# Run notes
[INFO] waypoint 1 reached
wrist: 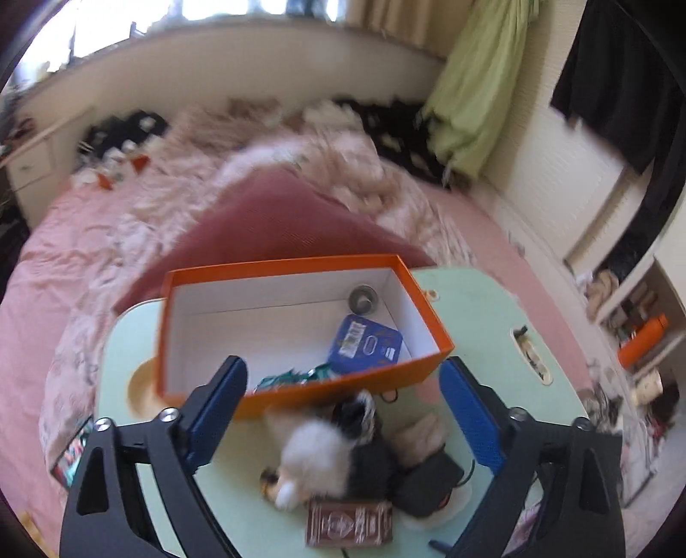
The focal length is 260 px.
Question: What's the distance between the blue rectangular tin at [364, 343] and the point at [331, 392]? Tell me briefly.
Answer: Close to 0.079 m.

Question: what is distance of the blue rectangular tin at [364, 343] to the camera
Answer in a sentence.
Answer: It's about 0.259 m away.

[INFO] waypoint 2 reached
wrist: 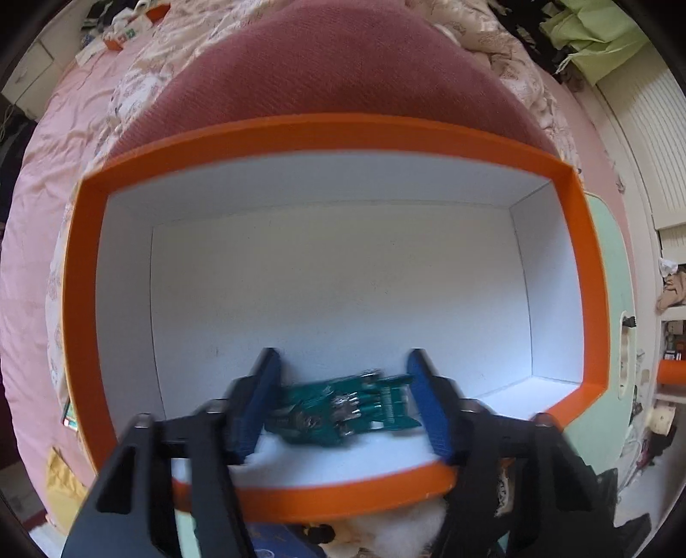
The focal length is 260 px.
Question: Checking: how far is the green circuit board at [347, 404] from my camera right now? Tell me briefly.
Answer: About 0.107 m from the camera.

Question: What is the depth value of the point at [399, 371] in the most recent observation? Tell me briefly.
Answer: About 0.127 m.

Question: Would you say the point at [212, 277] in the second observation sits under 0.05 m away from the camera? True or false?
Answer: False.

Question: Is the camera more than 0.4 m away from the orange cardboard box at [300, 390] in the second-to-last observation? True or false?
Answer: False.

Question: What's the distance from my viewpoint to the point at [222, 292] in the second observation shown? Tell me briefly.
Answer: Looks like 0.121 m.

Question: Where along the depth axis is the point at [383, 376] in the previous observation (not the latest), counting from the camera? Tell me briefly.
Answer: Close to 0.205 m.

